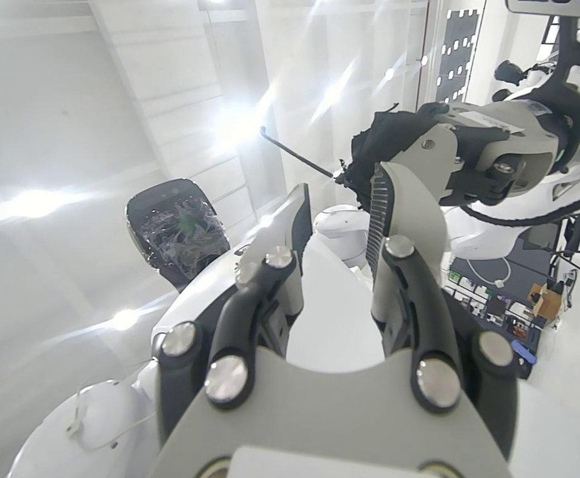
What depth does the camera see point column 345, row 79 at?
15.3 feet
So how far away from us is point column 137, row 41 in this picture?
9.8 feet
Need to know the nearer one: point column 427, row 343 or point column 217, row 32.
Point column 427, row 343
